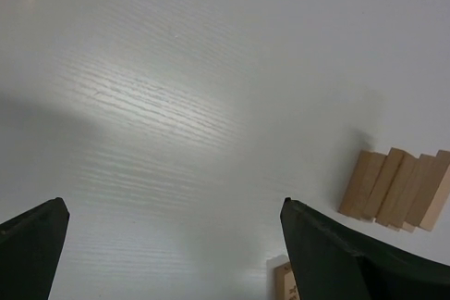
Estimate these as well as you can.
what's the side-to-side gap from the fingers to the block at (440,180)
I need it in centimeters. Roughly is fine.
right: 24 centimeters

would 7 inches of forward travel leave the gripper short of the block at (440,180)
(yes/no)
no

